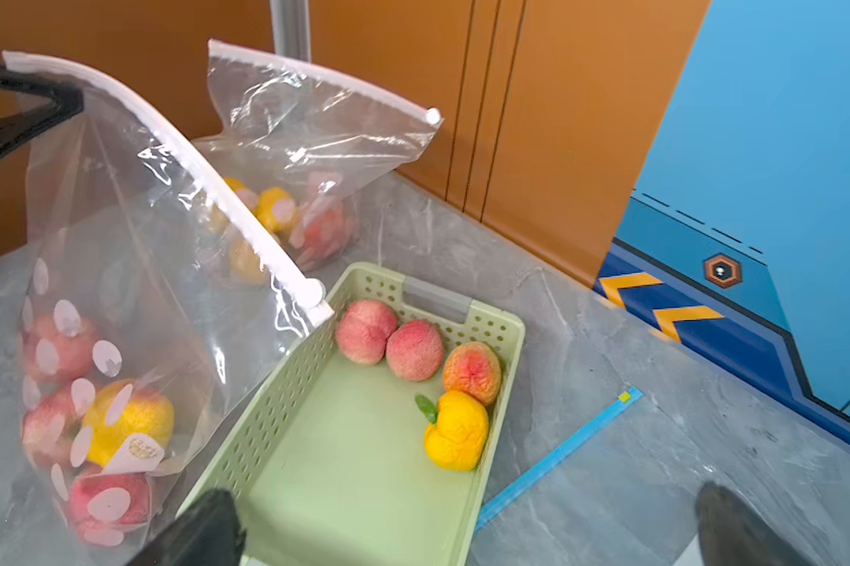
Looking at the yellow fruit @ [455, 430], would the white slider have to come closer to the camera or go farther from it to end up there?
farther

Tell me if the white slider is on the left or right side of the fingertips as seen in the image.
left

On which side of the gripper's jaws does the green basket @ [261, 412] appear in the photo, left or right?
left

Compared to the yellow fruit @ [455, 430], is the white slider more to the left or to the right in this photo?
left

